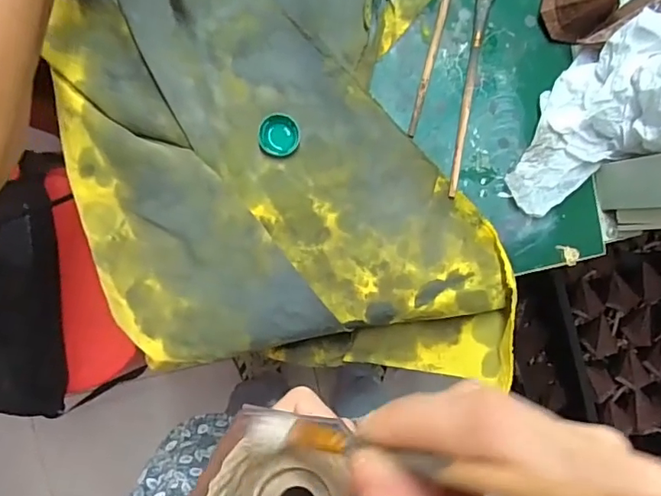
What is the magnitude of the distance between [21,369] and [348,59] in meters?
0.508

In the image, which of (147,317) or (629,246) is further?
(629,246)

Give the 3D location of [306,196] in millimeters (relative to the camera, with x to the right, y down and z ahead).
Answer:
(-19, -42, 438)

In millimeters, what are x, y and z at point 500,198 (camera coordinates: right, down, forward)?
(147, -43, 451)

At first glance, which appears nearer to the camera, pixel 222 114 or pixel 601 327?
pixel 222 114

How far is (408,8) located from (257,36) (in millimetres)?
125

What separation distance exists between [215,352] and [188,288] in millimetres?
59

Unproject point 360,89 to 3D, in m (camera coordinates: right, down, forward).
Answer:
(0.024, -0.126, 0.426)

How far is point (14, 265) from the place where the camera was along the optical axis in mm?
612

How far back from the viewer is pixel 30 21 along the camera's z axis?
309 mm

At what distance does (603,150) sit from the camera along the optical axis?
1.401 feet

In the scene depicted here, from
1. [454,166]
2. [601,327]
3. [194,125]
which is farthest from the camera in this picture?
[601,327]

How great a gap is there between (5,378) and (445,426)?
643 mm

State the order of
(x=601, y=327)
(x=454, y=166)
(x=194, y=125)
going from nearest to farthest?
(x=194, y=125), (x=454, y=166), (x=601, y=327)

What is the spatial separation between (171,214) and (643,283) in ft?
2.662

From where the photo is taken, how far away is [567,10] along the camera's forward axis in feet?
1.379

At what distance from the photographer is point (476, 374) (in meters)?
0.487

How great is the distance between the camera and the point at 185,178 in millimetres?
396

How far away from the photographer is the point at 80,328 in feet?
2.258

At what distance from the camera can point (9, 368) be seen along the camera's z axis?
2.040ft

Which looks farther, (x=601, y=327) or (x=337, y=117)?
(x=601, y=327)

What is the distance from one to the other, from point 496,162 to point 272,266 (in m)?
0.210

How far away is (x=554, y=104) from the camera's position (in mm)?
426
